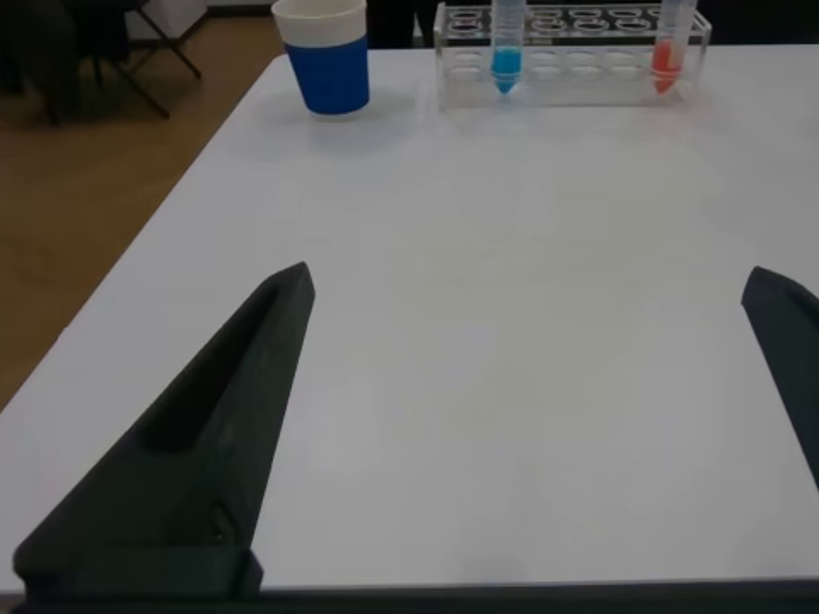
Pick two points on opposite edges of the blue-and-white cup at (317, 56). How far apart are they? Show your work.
True size ≈ 6.3 cm
Opposite edges: (290, 58), (366, 54)
Size in the image = sqrt((366 - 290)^2 + (58 - 54)^2) = 76 px
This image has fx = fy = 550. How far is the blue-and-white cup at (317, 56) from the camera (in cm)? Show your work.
Distance = focal length * true size / size in the image = 550 * 6.3 / 76 = 45.6 cm
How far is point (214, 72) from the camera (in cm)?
245.5
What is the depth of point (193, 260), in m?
0.359
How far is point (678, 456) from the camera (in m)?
0.254
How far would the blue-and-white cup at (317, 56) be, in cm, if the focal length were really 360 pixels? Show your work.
Distance = focal length * true size / size in the image = 360 * 6.3 / 76 = 29.8 cm
